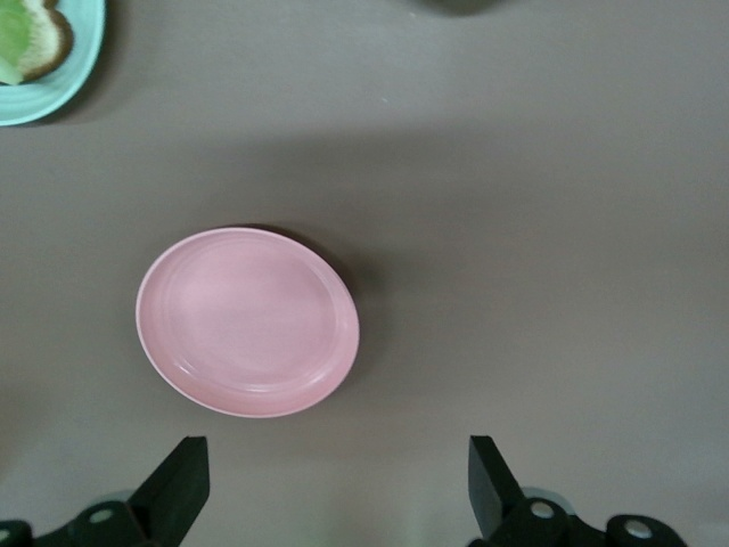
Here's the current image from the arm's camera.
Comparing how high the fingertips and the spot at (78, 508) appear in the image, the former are higher.
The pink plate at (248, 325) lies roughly 27.8 cm from the fingertips.
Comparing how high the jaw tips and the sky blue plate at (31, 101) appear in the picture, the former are lower.
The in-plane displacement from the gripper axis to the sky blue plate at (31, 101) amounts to 23.8 cm left and 17.8 cm up.
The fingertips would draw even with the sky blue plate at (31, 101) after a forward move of 17.5 cm.
